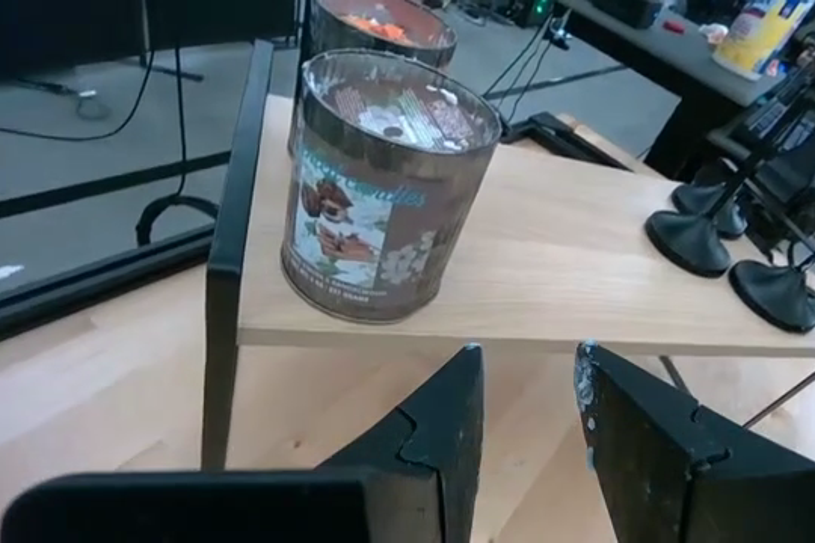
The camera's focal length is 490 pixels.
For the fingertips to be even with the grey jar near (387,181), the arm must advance 7 cm.
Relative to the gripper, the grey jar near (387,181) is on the left.
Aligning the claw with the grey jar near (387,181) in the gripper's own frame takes 4 cm left and 3 cm up.
